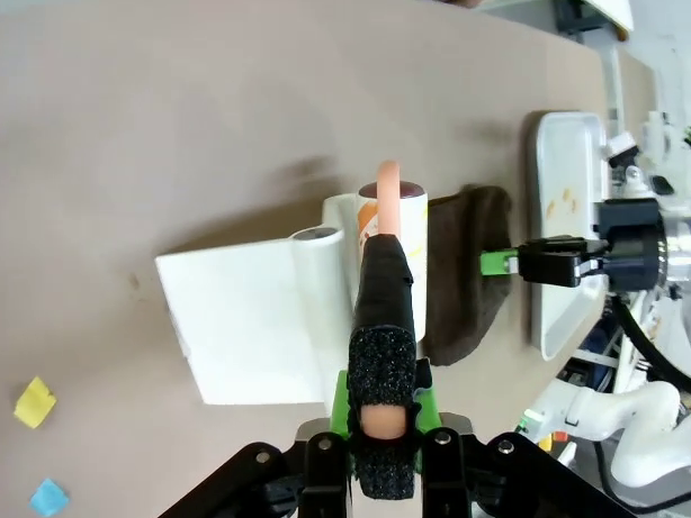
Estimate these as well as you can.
the black foam handle located at (383,319) camera range (m)	0.109
depth of the spot at pixel (662,391) (m)	0.686
camera range to the spot at pixel (153,409) (m)	0.227
the spot at pixel (375,161) vs the spot at pixel (156,6) farther	spot at pixel (375,161)
proximity winner the spot at pixel (360,171) vs the spot at pixel (331,330)	spot at pixel (331,330)
